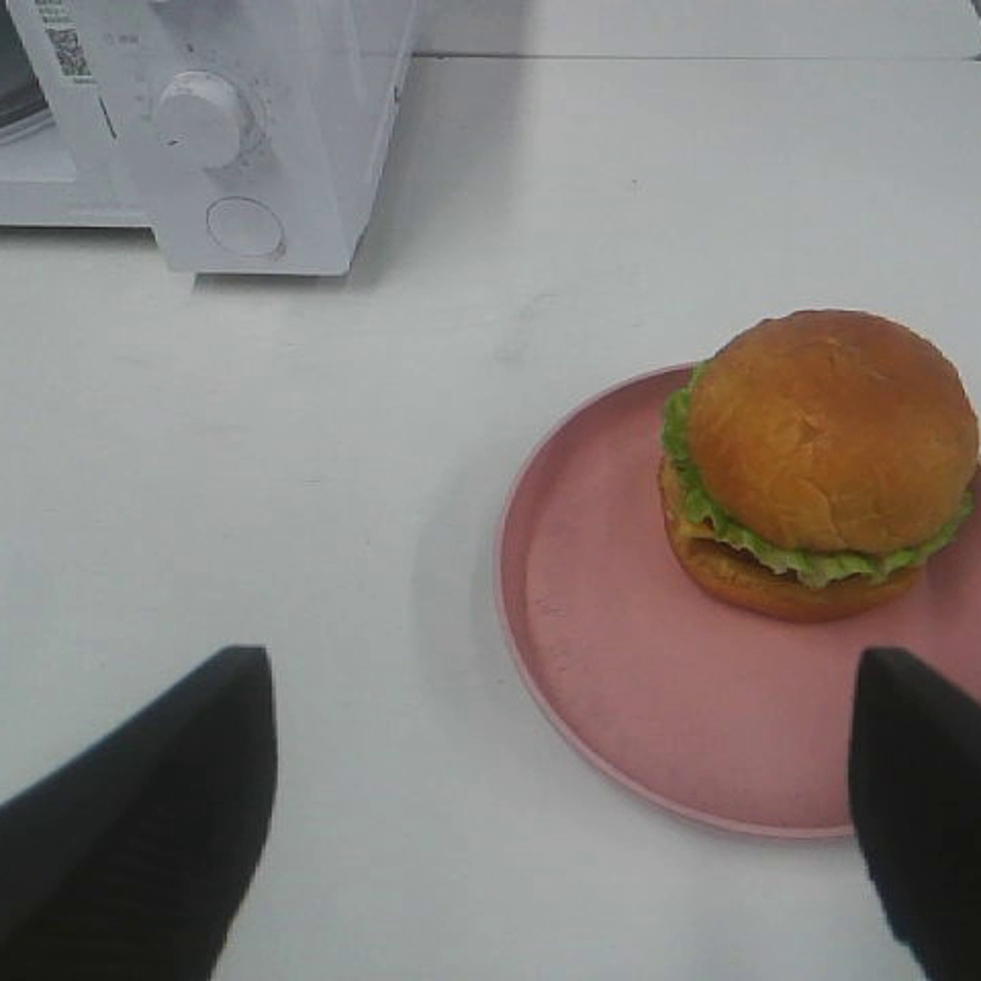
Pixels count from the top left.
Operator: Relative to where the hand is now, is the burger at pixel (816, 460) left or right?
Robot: Should be right.
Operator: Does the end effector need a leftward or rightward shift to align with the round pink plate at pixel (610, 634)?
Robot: Right, judging by the image.
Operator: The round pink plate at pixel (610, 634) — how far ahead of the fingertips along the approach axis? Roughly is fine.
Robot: 0.24 meters forward.
